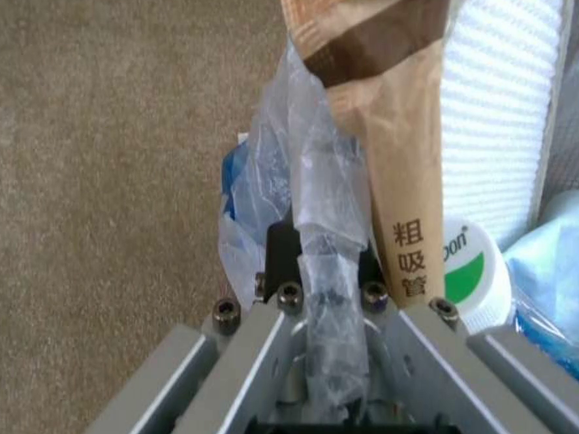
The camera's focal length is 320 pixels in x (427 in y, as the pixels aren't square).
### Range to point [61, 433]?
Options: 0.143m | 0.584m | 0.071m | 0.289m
0.289m

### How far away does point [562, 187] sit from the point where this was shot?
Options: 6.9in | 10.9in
6.9in

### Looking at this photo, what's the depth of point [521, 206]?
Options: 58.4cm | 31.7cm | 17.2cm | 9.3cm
17.2cm

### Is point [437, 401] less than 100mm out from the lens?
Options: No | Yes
Yes

